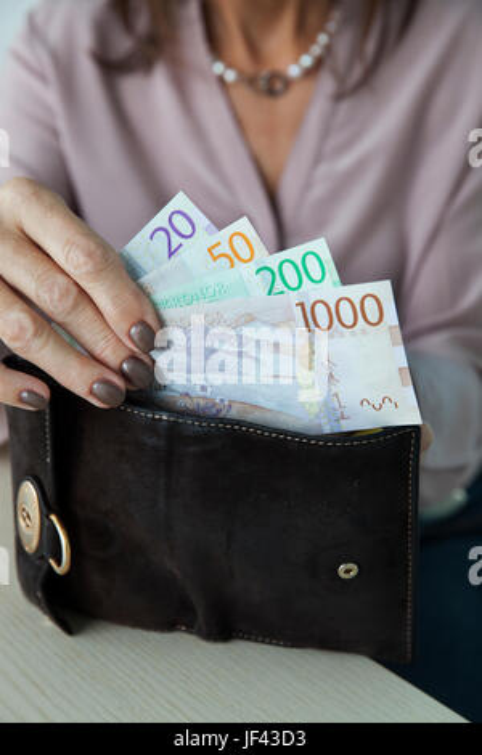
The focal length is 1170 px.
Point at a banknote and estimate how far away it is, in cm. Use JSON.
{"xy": [318, 368], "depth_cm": 51.7}
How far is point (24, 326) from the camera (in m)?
0.543
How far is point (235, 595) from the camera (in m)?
0.537
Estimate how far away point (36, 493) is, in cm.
54.2
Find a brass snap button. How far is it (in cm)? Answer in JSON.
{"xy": [28, 516], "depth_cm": 55.1}
